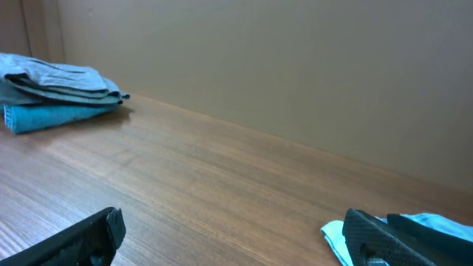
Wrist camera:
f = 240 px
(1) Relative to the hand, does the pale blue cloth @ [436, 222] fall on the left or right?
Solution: right
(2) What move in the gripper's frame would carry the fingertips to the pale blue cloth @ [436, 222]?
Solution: right 0.323 m; down 0.218 m; forward 0.217 m
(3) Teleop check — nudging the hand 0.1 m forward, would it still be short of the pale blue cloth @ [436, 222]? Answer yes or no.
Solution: yes
